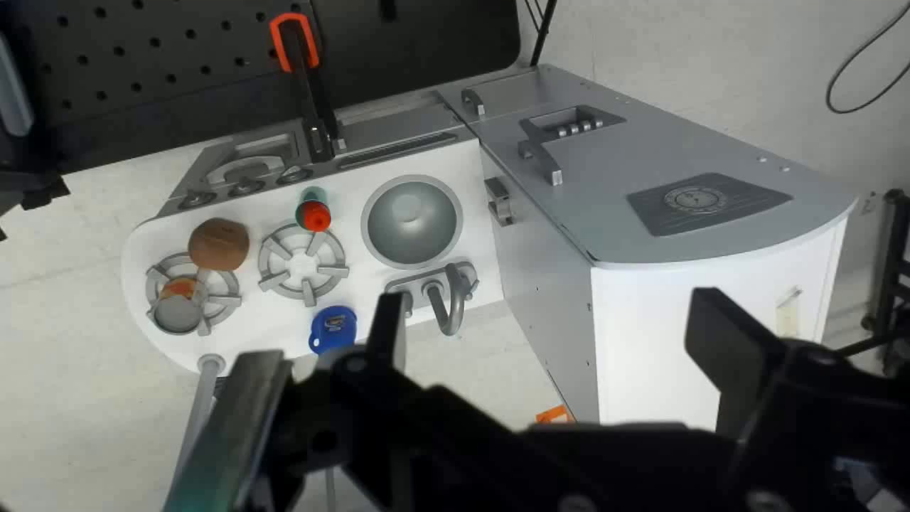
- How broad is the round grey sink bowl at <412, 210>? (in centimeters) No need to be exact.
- Around 16 cm
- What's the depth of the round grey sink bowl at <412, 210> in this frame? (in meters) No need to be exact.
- Around 0.86 m
